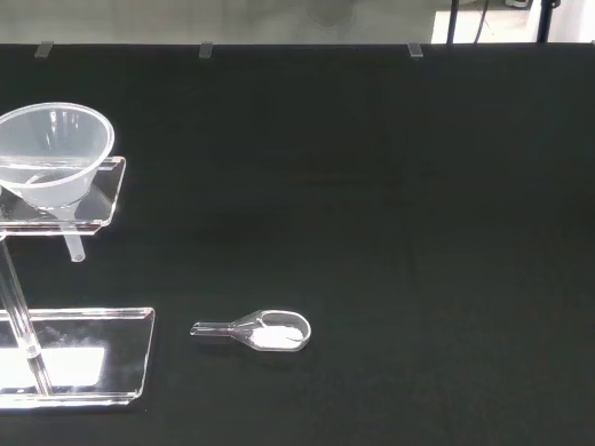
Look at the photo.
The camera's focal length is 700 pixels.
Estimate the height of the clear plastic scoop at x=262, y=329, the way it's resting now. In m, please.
0.019 metres.
